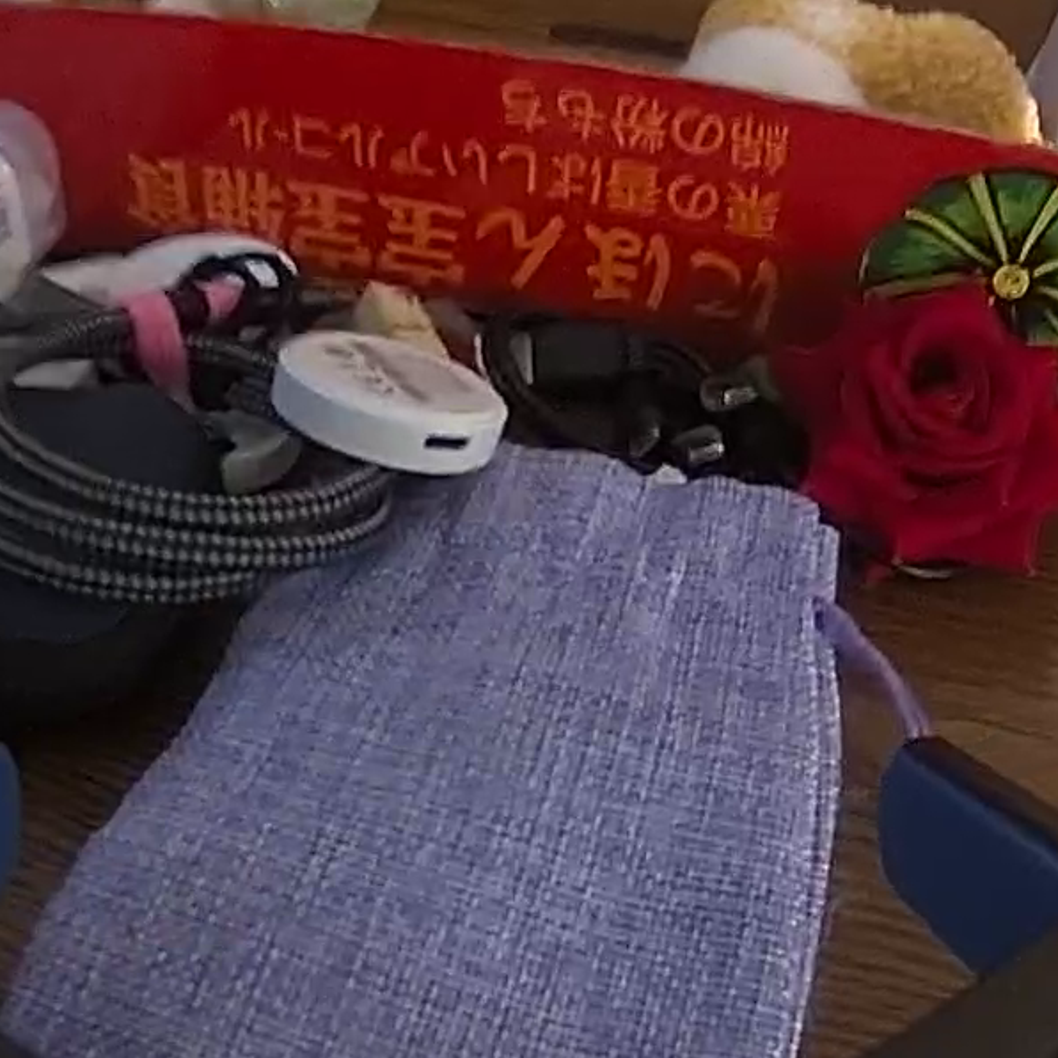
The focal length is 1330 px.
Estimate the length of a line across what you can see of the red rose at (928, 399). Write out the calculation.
Real span ≈ 5.1 cm
Edges: (905, 297), (966, 562)
Apparent span = sqrt((966 - 905)^2 + (562 - 297)^2) = 272 px
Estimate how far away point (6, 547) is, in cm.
18.5
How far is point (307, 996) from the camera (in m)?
0.156
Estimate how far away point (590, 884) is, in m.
0.167
